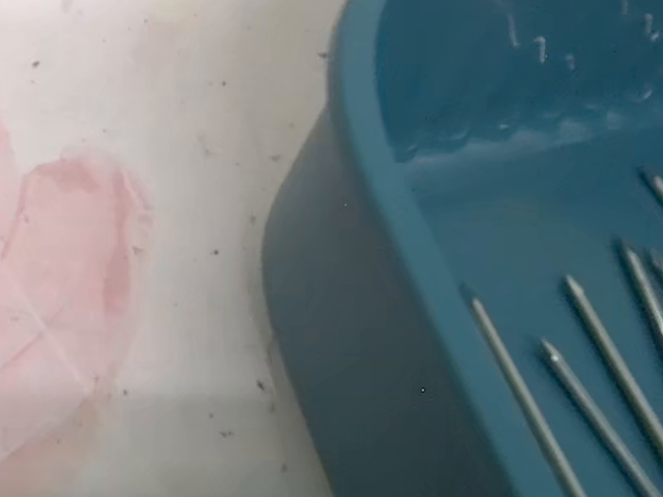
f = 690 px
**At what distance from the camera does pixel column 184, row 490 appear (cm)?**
13.5 cm

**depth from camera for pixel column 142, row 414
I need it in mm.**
137 mm

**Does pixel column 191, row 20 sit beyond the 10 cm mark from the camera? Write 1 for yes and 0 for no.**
1

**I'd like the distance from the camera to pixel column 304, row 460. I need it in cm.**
14.8 cm

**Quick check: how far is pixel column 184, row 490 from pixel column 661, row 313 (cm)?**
11.9 cm

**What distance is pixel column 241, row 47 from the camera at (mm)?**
191 mm

